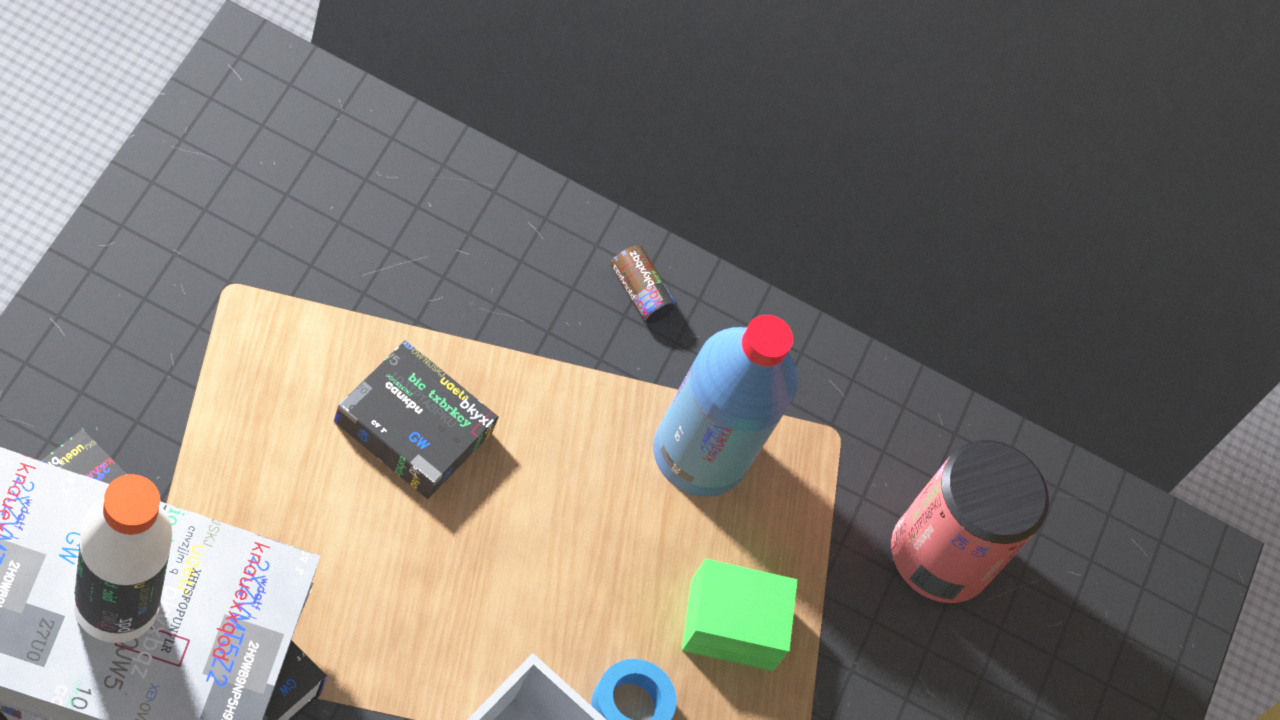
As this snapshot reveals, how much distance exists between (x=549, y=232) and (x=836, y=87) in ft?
1.068

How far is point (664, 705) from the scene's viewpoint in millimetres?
1590

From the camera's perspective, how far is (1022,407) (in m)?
2.198

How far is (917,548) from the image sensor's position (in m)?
1.660

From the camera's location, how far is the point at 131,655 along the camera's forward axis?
1459 millimetres

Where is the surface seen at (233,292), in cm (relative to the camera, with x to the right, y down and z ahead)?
(-27.3, -4.5, 167.6)

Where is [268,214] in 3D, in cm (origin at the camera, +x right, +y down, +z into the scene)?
(-25.5, -10.0, 171.2)

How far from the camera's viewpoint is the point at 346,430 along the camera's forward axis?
64.77 inches

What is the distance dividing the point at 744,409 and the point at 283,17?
139.5 centimetres

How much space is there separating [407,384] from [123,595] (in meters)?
0.306

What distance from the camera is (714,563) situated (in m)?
1.626

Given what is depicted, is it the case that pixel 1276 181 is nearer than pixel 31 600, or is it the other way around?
pixel 31 600

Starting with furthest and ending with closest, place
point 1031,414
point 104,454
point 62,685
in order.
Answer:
point 1031,414 → point 104,454 → point 62,685

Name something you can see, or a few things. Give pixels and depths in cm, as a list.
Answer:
- block (739, 615): 161.3 cm
- can (969, 521): 160.2 cm

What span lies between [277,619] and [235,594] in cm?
2.9

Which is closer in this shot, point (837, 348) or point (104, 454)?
point (104, 454)

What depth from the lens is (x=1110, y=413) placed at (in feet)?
7.057

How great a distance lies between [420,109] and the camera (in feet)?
5.845
